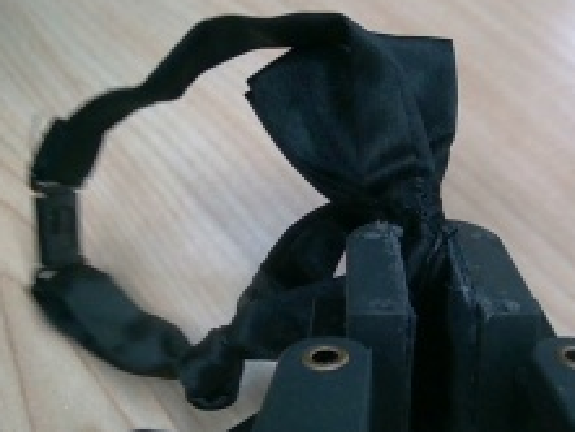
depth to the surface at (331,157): 0.111 metres
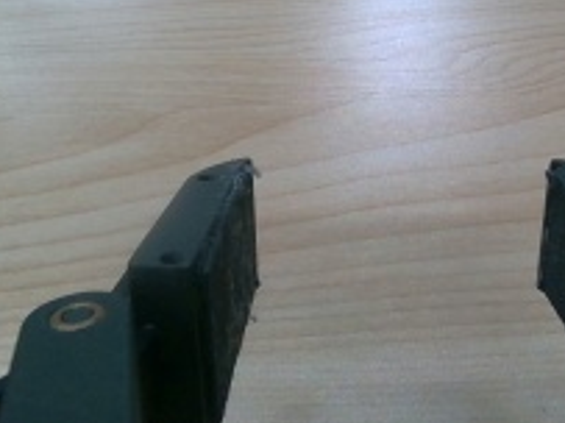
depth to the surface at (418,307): 0.140 metres
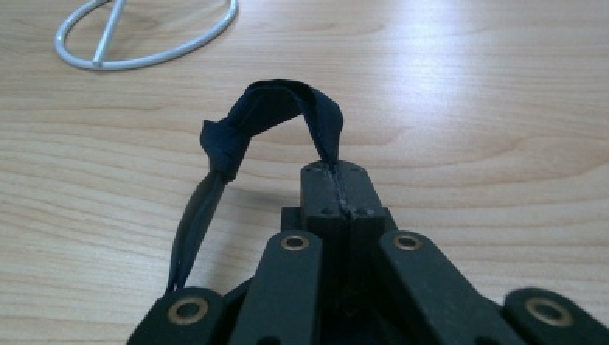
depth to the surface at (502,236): 0.126 metres
